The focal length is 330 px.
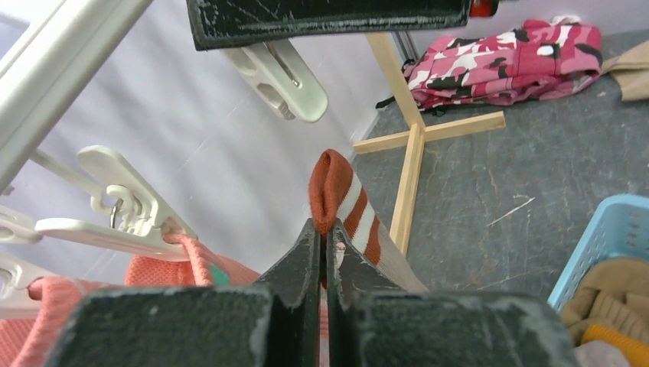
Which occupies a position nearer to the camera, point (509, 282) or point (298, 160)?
point (509, 282)

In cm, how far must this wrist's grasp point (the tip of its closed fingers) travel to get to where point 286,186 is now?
45.3

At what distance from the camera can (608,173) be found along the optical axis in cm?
39.6

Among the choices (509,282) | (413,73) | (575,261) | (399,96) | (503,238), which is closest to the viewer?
(575,261)

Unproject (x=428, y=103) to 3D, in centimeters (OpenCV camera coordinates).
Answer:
(18.9, -15.5, 63.0)

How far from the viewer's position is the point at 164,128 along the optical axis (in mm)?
448

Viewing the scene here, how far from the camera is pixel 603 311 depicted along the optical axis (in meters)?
0.28

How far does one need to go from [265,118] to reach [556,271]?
45.6 centimetres

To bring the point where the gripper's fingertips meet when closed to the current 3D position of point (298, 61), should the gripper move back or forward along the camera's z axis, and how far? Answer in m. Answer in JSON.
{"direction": "back", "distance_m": 0.035}

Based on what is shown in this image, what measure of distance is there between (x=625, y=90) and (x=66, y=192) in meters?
0.71

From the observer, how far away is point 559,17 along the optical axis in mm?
590

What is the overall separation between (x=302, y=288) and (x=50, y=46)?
0.08 meters

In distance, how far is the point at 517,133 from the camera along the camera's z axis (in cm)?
50.4

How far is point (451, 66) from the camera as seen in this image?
0.61 metres

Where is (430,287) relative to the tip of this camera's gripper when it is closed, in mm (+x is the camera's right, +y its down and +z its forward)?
(130, 113, 269)

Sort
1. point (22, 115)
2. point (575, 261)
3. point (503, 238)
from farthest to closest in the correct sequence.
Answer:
point (503, 238) > point (575, 261) > point (22, 115)

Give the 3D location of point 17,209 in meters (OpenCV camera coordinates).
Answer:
(-0.337, 0.027, 0.354)

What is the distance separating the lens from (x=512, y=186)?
45.0 cm

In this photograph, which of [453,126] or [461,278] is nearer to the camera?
[461,278]

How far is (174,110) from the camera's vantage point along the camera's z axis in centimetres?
45.4

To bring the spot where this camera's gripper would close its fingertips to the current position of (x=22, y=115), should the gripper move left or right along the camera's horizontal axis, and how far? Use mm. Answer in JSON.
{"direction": "left", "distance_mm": 65}

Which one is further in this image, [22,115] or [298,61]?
[298,61]

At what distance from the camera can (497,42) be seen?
612 millimetres

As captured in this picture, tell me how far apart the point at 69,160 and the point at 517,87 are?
625mm

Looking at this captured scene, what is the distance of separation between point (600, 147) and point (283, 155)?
1.515ft

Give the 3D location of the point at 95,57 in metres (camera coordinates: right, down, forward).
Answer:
(-0.057, -0.031, 0.080)

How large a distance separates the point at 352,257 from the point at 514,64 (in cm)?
55.9
